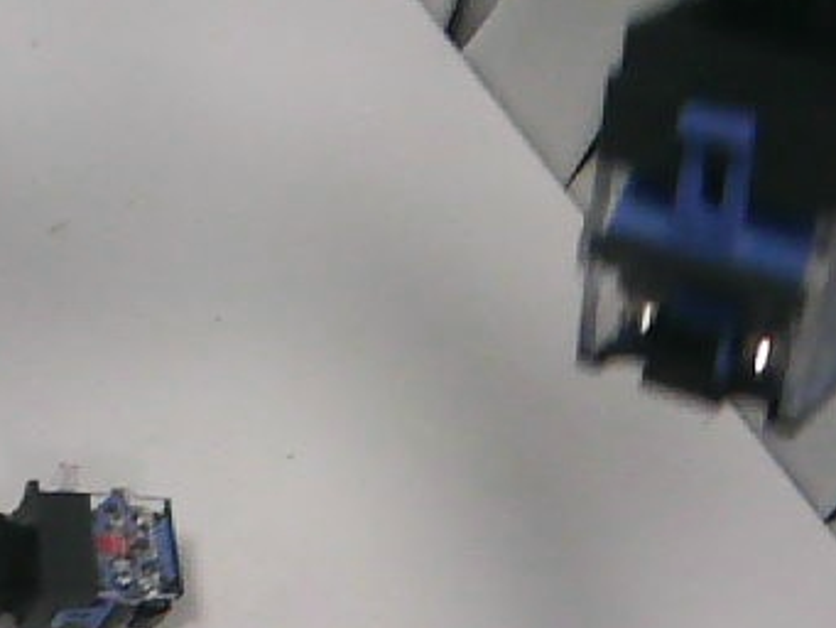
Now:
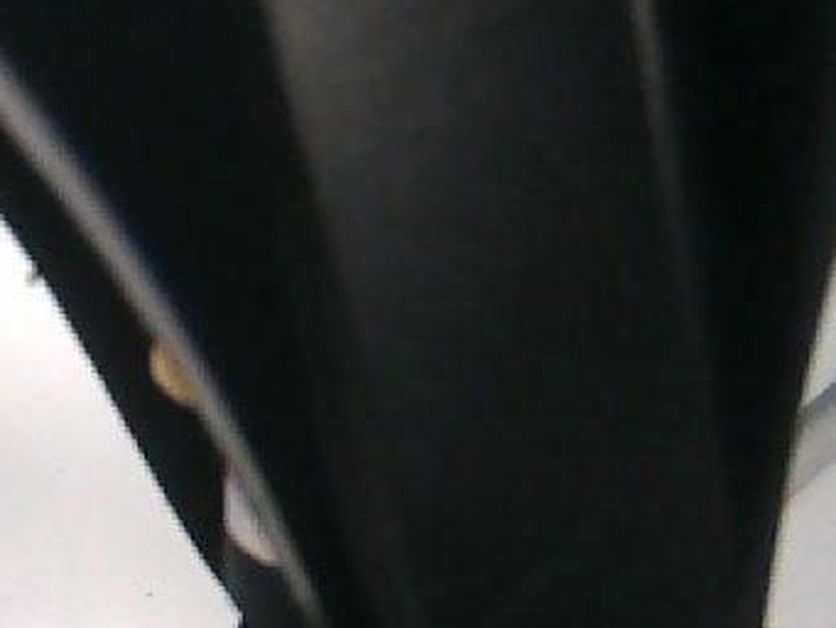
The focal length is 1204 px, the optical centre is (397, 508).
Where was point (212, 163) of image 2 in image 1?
out of view
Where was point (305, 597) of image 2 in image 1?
moved
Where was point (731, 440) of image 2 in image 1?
moved
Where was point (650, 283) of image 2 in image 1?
moved
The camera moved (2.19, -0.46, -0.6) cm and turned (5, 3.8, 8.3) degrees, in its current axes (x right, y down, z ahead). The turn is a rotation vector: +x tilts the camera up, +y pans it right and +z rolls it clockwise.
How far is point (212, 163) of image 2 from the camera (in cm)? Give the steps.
Match in image 1: out of view, so can't triangulate
Estimated depth ~ 5.1 cm
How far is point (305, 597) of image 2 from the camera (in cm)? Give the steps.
Match in image 1: it moved, so can't triangulate
Estimated depth ~ 6.7 cm
